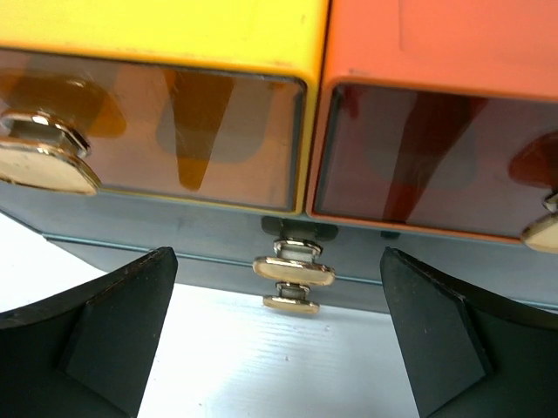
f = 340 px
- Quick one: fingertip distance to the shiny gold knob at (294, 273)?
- About 0.02 metres
